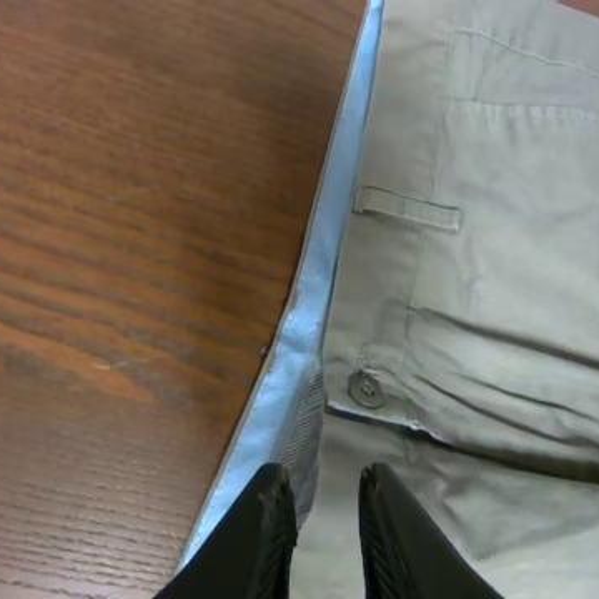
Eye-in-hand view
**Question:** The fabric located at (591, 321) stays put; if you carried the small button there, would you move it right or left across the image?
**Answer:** right

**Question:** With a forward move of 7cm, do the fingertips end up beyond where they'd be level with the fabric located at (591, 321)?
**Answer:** nope

